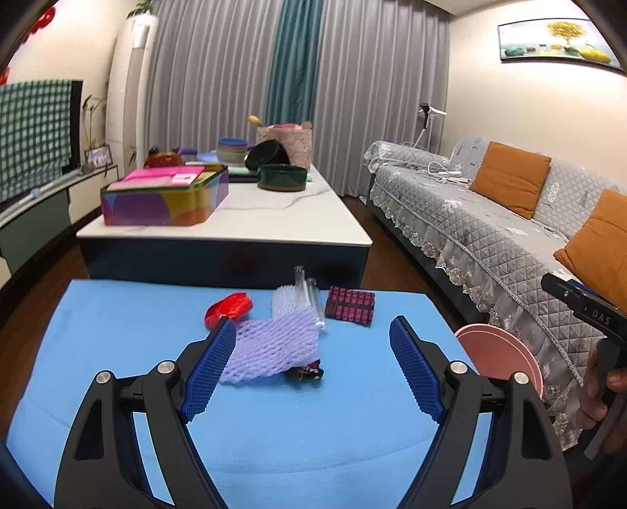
(1) From this vantage point, how far off is the red wrapper at (229, 307)?
Solution: 30.6 cm
(2) depth of the dark red patterned packet at (351, 305)
Solution: 37.2 cm
(3) is the camera less than 37 cm away from the grey sofa at (490, 219)
Answer yes or no.
Solution: No
(4) Quick one: depth of the blue table at (118, 333)?
Solution: 26.2 cm
(5) What's the distance from my viewpoint to the pink bin at (498, 352)?
Solution: 39.8 cm
(6) More than 49 cm between the camera and the spot at pixel (379, 438)? Answer yes or no.
Solution: No
